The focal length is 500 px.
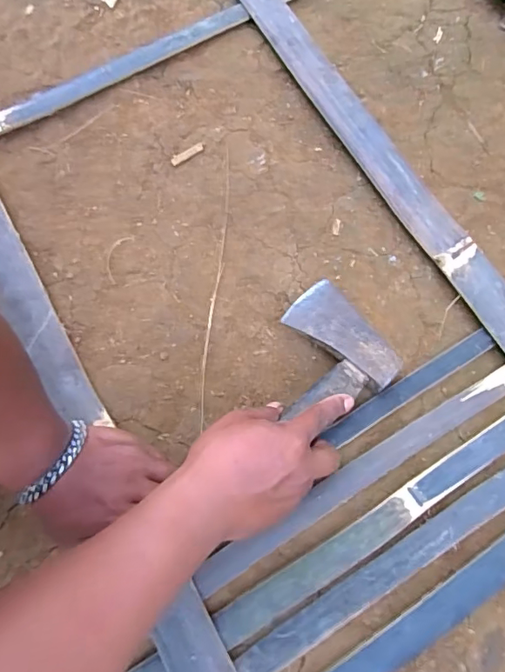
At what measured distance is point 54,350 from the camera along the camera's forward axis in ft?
1.73

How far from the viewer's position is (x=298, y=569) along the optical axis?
46.5cm

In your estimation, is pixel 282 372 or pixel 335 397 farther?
pixel 282 372

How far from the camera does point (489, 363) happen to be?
1.589ft

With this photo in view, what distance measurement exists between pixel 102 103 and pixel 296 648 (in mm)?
612

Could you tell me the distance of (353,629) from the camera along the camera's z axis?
18.15 inches

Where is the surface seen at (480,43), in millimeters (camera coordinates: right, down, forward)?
(293, -377, 563)

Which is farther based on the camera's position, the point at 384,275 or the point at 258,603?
the point at 384,275

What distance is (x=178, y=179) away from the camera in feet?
1.92

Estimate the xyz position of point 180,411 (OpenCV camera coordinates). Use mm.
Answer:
(-67, 71, 531)

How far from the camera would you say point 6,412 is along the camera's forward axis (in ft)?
1.21

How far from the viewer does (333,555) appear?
0.46 m

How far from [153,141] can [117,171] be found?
56mm

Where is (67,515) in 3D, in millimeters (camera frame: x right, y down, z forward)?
(-139, 136, 432)

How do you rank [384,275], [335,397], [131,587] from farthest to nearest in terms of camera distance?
[384,275] → [335,397] → [131,587]

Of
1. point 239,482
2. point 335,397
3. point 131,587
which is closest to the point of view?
point 131,587

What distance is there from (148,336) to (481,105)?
47.9cm

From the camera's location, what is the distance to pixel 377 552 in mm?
458

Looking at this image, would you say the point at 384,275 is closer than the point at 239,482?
No

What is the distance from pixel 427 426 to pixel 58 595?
1.080ft

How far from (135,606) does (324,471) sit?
0.553 ft

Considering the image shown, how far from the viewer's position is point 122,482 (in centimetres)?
44.0

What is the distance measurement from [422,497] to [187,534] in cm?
22.9
